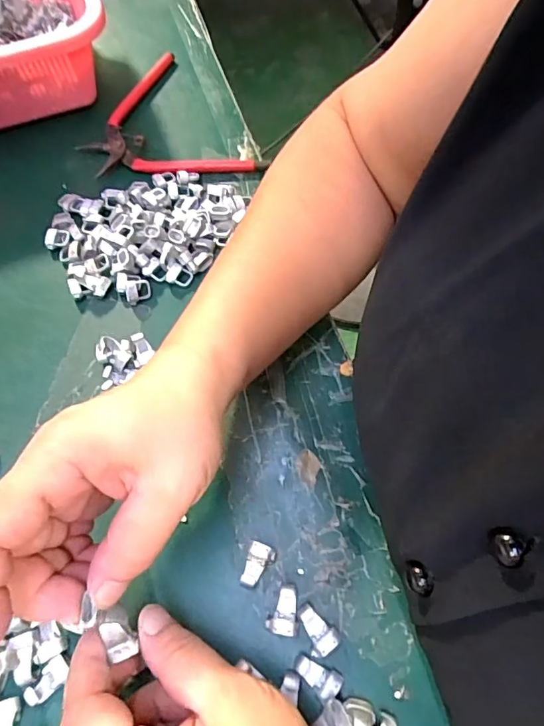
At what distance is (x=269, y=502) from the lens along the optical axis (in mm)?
273

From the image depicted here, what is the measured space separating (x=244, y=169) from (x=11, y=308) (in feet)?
0.646

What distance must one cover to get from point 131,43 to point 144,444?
41.7cm

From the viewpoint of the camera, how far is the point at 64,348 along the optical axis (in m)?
0.317

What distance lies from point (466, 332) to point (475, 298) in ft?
0.037

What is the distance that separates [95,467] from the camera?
182 mm

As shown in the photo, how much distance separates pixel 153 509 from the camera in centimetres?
18.9

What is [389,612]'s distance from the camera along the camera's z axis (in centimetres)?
24.7

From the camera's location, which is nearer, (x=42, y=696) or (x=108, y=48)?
(x=42, y=696)

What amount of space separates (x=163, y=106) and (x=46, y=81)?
0.091 m

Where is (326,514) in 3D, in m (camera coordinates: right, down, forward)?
(0.030, 0.084, 0.268)

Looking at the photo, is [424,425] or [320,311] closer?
[424,425]

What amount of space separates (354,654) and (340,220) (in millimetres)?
227

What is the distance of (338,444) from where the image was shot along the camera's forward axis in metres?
0.285

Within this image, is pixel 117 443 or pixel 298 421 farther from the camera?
pixel 298 421

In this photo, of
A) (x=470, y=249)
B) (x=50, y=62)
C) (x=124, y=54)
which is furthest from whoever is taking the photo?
(x=124, y=54)

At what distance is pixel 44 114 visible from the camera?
39.4 centimetres

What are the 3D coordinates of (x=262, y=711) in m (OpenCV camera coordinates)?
(-0.004, 0.133, 0.185)

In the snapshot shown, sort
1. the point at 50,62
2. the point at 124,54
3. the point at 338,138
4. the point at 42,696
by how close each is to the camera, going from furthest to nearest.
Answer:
the point at 124,54 → the point at 50,62 → the point at 338,138 → the point at 42,696

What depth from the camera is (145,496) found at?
0.621 ft

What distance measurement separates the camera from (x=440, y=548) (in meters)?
0.166

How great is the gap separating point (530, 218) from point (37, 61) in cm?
35.3

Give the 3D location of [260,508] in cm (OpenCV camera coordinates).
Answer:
(-0.6, 8.1, 27.1)
